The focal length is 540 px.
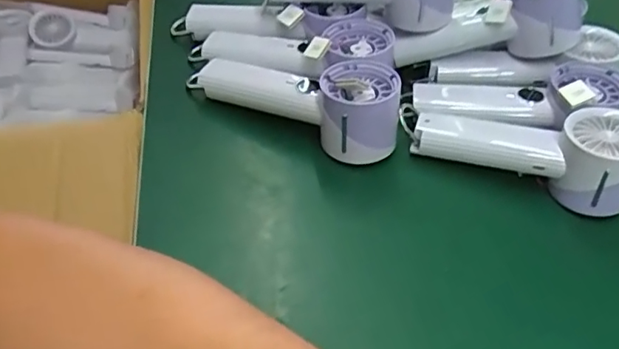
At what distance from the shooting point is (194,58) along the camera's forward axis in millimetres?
518

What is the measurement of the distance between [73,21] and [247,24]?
446 mm

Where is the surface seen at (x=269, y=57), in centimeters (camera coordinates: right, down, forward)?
(-3.6, -10.6, 49.2)

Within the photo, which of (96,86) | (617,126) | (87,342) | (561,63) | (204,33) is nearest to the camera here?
(87,342)

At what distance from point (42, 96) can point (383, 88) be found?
1.711 ft

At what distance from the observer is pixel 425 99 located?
1.568 ft

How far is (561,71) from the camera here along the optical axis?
470 millimetres

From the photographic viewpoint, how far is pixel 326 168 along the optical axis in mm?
446

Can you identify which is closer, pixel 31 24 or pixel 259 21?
pixel 259 21

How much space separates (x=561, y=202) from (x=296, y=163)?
8.43 inches

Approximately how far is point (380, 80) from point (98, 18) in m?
0.586

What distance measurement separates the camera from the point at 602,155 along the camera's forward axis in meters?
0.390

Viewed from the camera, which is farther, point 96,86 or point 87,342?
point 96,86

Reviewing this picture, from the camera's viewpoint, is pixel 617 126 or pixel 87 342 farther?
pixel 617 126

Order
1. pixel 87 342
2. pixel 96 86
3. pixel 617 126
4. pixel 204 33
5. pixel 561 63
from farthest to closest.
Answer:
pixel 96 86, pixel 204 33, pixel 561 63, pixel 617 126, pixel 87 342

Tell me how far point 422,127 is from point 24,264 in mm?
303

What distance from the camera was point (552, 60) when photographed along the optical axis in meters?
0.485

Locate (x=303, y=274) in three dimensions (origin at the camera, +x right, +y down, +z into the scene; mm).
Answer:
(-4, 68, 370)

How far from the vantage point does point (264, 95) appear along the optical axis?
1.500 ft

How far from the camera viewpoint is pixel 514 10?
0.469 m

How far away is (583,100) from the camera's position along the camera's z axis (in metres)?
0.431

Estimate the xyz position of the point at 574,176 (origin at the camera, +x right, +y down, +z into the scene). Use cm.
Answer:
(20.1, 0.1, 41.4)

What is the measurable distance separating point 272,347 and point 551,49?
1.242ft
